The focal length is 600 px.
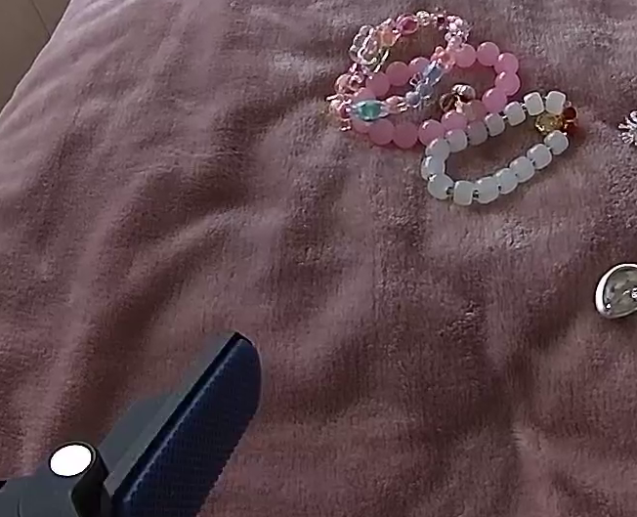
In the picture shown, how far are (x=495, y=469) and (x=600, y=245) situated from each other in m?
0.096

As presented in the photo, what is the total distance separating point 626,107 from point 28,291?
0.294 metres

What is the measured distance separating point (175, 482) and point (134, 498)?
0.012m

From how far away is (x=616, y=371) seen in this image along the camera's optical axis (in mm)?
191

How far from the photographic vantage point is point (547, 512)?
0.586ft

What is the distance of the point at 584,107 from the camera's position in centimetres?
25.2

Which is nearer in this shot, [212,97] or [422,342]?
[422,342]

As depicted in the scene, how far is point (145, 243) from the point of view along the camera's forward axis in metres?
0.259

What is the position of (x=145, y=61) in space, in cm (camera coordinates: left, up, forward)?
(10.5, 10.7, 32.4)

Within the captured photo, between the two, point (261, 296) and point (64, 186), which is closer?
point (261, 296)

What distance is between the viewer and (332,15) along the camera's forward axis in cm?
31.2

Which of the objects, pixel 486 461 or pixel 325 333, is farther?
pixel 325 333

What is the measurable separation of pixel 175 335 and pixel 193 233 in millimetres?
47

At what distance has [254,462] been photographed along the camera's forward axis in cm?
20.8

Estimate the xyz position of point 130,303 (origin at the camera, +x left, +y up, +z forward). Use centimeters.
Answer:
(8.0, -2.0, 24.4)

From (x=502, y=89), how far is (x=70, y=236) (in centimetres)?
21.9

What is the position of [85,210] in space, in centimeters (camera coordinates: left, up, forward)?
(11.5, 1.9, 27.8)

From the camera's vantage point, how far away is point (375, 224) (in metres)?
0.243

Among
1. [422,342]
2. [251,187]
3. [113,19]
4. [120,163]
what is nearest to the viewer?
[422,342]

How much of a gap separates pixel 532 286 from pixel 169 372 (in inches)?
5.66

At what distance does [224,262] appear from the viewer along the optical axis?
0.249 m

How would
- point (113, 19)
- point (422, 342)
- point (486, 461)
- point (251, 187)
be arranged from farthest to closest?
point (113, 19)
point (251, 187)
point (422, 342)
point (486, 461)

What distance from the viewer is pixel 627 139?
23.8cm
